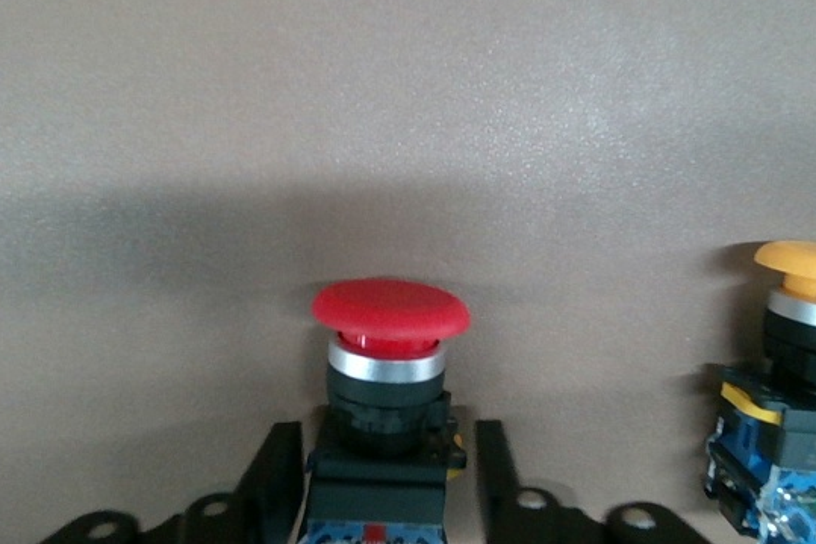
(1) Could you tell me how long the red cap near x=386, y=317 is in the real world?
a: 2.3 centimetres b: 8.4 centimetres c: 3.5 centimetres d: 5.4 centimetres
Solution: c
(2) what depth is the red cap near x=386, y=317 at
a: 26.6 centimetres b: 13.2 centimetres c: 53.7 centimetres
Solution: b
